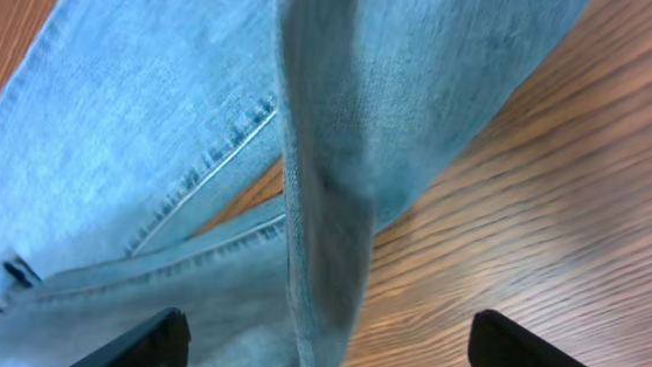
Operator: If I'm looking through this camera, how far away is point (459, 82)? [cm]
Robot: 17.8 centimetres
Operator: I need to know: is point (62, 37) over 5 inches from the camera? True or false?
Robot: true
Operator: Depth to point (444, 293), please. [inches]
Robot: 8.7 inches
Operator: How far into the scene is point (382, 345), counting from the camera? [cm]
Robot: 25.1 centimetres
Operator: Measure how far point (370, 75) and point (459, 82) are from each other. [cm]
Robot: 4.2 centimetres
